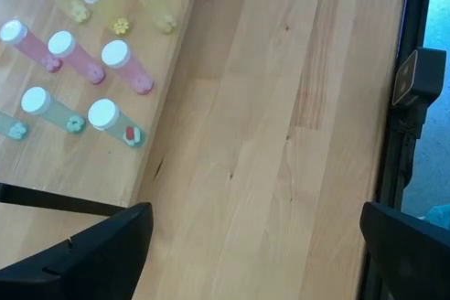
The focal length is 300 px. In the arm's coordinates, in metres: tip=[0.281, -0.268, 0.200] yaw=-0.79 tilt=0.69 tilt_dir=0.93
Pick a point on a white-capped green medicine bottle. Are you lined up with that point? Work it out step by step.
White-capped green medicine bottle: pixel (40, 104)
Spot straight below the gripper: (265, 251)
Offset right in the picture ~ -0.201 m
Offset up in the picture ~ 0.130 m
Picture right, in the arm's axes = (cos(yaw), sin(yaw)) = (cos(-0.79), sin(-0.79)) = (0.704, -0.710)
Picture up, in the arm's axes = (-sin(yaw), cos(yaw)) = (0.710, 0.704)
Move = offset right * picture right + offset up * picture up = -0.201 * (0.704, -0.710) + 0.130 * (0.710, 0.704) = (-0.049, 0.234) m
Target = tip + move = (0.281, -0.268) + (-0.049, 0.234) = (0.232, -0.034) m
Distance to move = sqrt((-0.049)**2 + 0.234**2) = 0.239 m
Lined up (within 0.02 m)? 0.239 >= 0.02, so no
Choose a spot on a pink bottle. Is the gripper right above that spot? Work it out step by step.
Pink bottle: pixel (65, 48)
Spot straight below the gripper: (265, 251)
Offset right in the picture ~ -0.185 m
Offset up in the picture ~ 0.189 m
Picture right, in the arm's axes = (cos(yaw), sin(yaw)) = (cos(-0.79), sin(-0.79)) = (0.704, -0.710)
Picture up, in the arm's axes = (-sin(yaw), cos(yaw)) = (0.710, 0.704)
Move = offset right * picture right + offset up * picture up = -0.185 * (0.704, -0.710) + 0.189 * (0.710, 0.704) = (0.004, 0.264) m
Target = tip + move = (0.281, -0.268) + (0.004, 0.264) = (0.285, -0.004) m
Distance to move = sqrt(0.004**2 + 0.264**2) = 0.264 m
Lined up (within 0.02 m)? 0.264 >= 0.02, so no
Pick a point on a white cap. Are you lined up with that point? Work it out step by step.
White cap: pixel (103, 111)
Spot straight below the gripper: (265, 251)
Offset right in the picture ~ -0.133 m
Offset up in the picture ~ 0.115 m
Picture right, in the arm's axes = (cos(yaw), sin(yaw)) = (cos(-0.79), sin(-0.79)) = (0.704, -0.710)
Picture up, in the arm's axes = (-sin(yaw), cos(yaw)) = (0.710, 0.704)
Move = offset right * picture right + offset up * picture up = -0.133 * (0.704, -0.710) + 0.115 * (0.710, 0.704) = (-0.012, 0.175) m
Target = tip + move = (0.281, -0.268) + (-0.012, 0.175) = (0.269, -0.093) m
Distance to move = sqrt((-0.012)**2 + 0.175**2) = 0.175 m
Lined up (within 0.02 m)? 0.175 >= 0.02, so no
